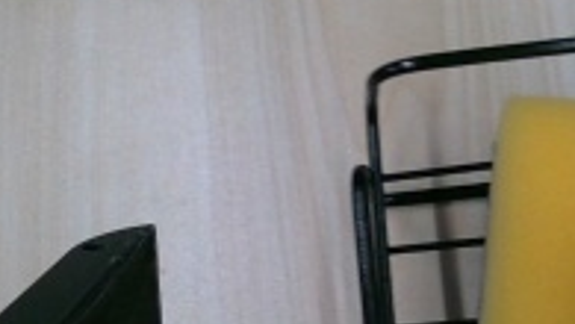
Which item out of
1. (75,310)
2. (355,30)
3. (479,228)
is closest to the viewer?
(75,310)

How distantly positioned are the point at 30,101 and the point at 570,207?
175mm

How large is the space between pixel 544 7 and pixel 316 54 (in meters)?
0.07

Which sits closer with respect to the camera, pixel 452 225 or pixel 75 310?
pixel 75 310

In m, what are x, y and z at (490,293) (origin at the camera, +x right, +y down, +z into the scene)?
(0.038, 0.025, 0.117)

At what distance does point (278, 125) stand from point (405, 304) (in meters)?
0.07

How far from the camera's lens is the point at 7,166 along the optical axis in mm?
216

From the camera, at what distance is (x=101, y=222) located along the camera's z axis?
205mm

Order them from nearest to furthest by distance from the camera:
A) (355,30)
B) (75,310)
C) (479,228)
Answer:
(75,310)
(479,228)
(355,30)

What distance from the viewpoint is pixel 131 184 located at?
0.21 metres

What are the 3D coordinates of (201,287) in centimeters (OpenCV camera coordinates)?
(-2.6, 3.8, 19.4)

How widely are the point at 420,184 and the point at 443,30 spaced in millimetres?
47

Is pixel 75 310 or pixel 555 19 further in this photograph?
pixel 555 19

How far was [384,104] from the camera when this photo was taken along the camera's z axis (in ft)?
0.63

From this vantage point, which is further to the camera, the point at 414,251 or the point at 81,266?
the point at 414,251

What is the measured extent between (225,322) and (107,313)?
11.5 cm

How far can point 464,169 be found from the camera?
18.3 centimetres

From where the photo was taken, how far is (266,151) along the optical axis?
198mm

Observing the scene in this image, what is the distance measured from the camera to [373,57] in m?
0.20

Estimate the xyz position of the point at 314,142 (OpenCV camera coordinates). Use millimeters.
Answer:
(8, -6, 196)

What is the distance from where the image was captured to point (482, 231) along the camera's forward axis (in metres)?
0.18

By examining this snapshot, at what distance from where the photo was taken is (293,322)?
186 millimetres

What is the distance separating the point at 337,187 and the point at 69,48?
0.10 metres
